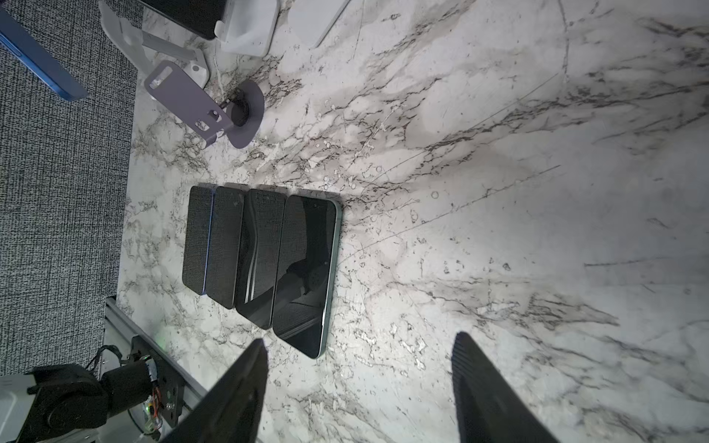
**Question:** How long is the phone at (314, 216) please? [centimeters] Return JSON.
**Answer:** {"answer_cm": 14.4}

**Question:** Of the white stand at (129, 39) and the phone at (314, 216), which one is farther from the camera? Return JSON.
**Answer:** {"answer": "white stand"}

